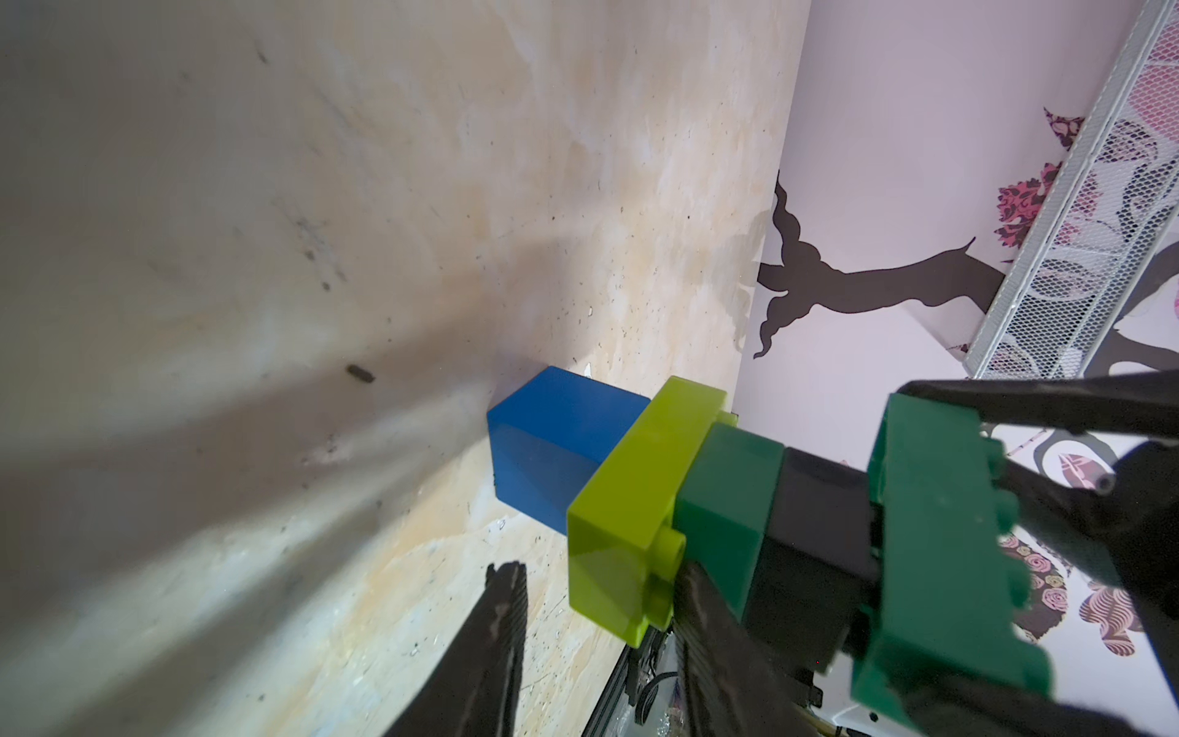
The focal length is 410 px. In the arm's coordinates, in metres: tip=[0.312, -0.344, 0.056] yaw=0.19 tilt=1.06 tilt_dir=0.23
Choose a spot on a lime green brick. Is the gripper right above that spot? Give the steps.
Lime green brick: at (624, 541)
Where the gripper would land: (594, 587)
Gap right in the image ≈ 0.000 m
Gap up in the image ≈ 0.017 m
Image right, in the arm's axes = (cos(yaw), sin(yaw)) = (cos(0.19), sin(0.19)) = (0.982, 0.189)
Image up, in the arm's axes = (-sin(yaw), cos(yaw)) = (-0.189, 0.982)
Move = gap right * image right + gap up * image up = 0.000 * (0.982, 0.189) + 0.017 * (-0.189, 0.982) = (-0.003, 0.017) m
Goal = tip + move = (0.312, -0.344) + (-0.003, 0.017) = (0.309, -0.327) m
Length of the move = sqrt((-0.003)^2 + 0.017^2) = 0.017 m
Lined up (within 0.02 m)? 0.017 < 0.02, so yes
